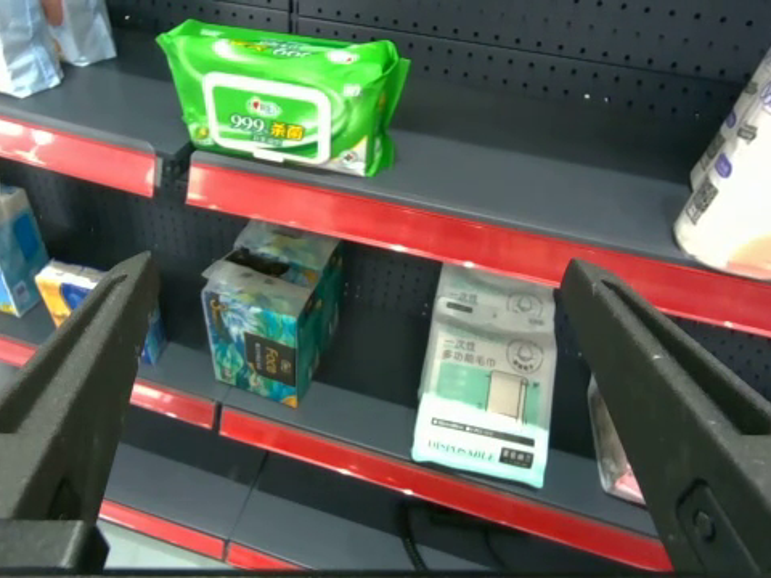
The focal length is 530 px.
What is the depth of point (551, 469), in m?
0.712
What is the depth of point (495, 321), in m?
0.737
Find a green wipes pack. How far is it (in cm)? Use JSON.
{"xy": [281, 93], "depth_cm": 42.4}
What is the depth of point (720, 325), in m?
0.419
